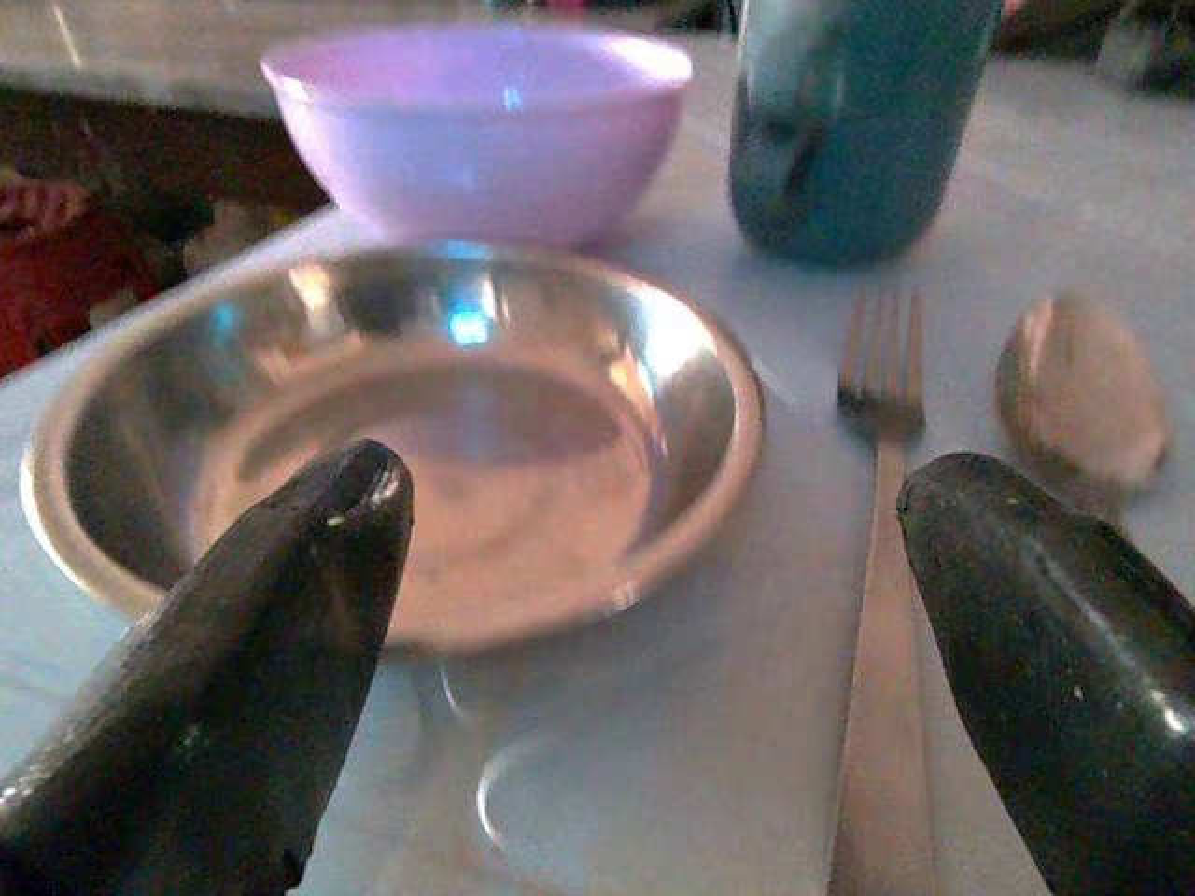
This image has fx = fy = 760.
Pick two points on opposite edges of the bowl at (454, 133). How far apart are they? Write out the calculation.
Physical size ≈ 12.5 cm
Edge pixels: (288, 129), (671, 139)
Size in the image = √((671 − 288)² + (139 − 129)²) = 383 px
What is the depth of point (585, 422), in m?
0.191
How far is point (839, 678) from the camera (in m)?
0.135
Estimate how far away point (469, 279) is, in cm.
20.8
